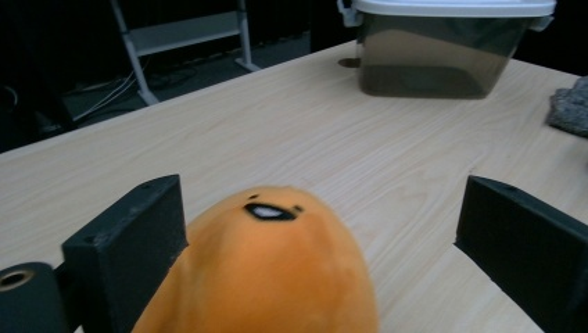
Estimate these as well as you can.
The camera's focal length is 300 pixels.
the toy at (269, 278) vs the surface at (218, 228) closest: toy at (269, 278)
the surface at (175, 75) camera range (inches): 81.6
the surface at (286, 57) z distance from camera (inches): 92.1
